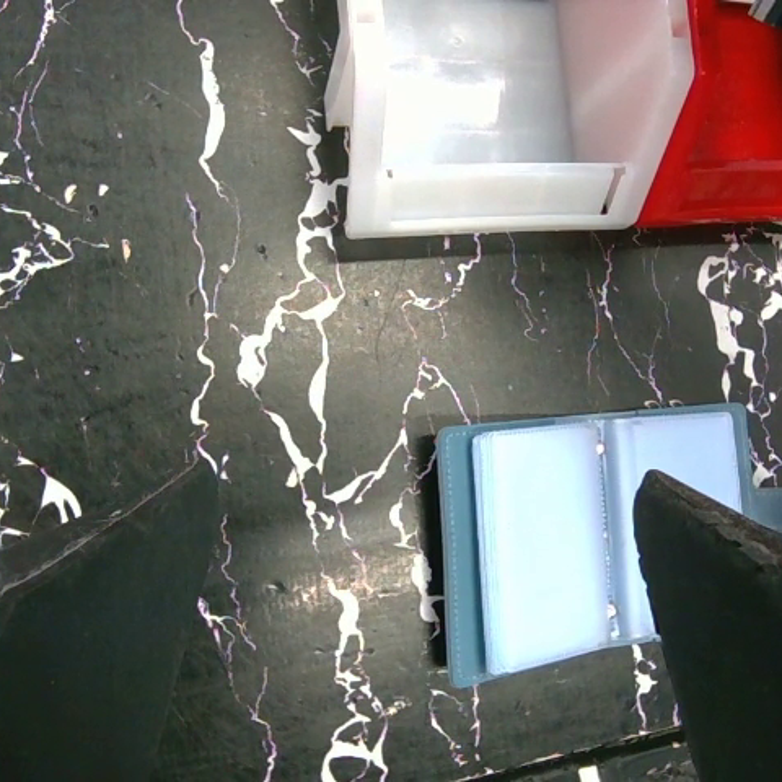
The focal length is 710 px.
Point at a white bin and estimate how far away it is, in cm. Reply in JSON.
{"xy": [504, 101], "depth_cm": 30.9}
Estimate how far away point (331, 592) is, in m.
0.284
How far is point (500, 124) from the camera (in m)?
0.308
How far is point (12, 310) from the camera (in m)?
0.258
